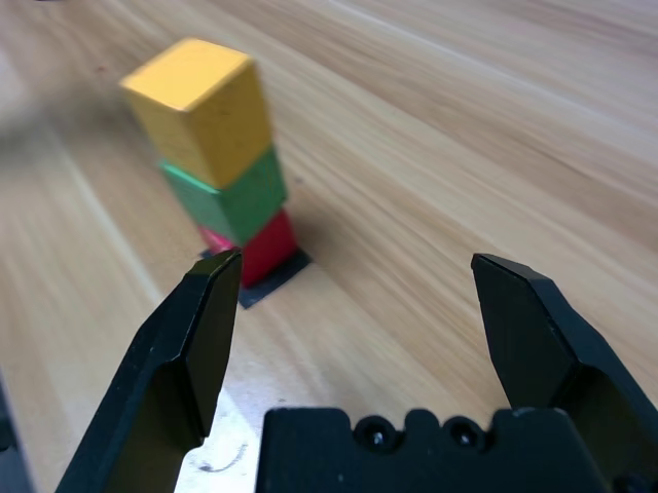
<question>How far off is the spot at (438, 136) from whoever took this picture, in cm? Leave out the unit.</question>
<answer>29.3</answer>
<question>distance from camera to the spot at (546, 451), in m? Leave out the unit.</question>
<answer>0.057</answer>
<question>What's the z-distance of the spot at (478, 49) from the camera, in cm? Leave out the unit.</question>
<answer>35.5</answer>
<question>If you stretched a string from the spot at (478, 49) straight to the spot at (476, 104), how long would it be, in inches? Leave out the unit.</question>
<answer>3.2</answer>
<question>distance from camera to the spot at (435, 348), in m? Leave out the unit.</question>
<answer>0.197</answer>
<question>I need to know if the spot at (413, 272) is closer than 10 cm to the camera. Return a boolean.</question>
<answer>False</answer>
